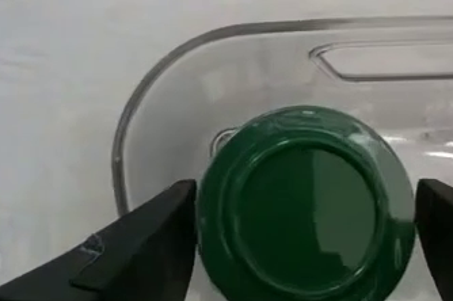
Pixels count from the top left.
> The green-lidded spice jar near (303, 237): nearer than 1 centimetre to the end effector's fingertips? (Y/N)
N
